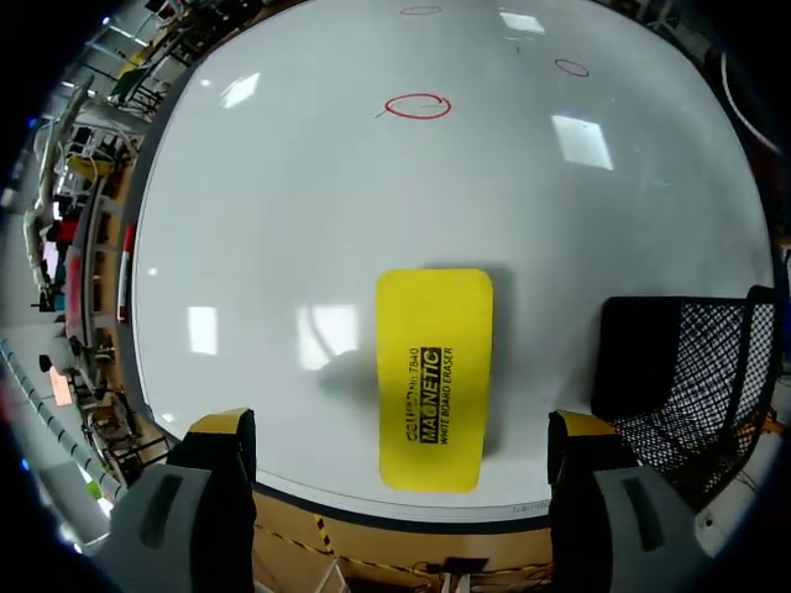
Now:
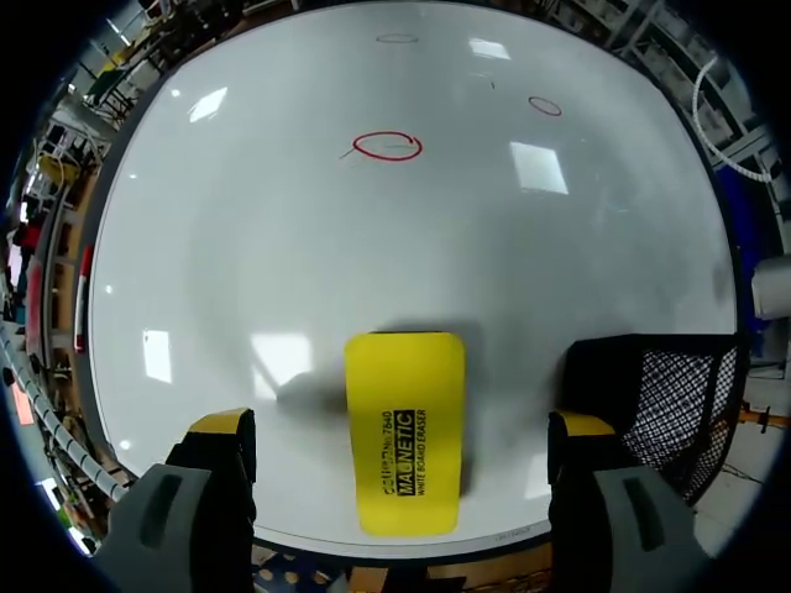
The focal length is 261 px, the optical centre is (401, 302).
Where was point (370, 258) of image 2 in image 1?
[404, 206]
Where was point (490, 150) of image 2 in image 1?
[518, 107]
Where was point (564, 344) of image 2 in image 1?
[599, 298]
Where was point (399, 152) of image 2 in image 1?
[430, 111]
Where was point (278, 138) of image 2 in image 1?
[314, 106]
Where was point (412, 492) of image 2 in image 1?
[435, 439]
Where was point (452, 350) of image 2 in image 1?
[481, 286]
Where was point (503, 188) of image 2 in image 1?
[533, 142]
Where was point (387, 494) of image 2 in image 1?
[410, 441]
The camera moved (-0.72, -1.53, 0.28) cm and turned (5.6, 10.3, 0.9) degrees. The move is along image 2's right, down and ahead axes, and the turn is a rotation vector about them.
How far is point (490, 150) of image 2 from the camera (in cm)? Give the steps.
In image 1: (518, 107)
Lens distortion: too large to triangulate
Depth ~ 13.9 cm
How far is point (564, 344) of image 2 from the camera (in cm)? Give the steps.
In image 1: (599, 298)
Lens distortion: too large to triangulate
Depth ~ 12.9 cm
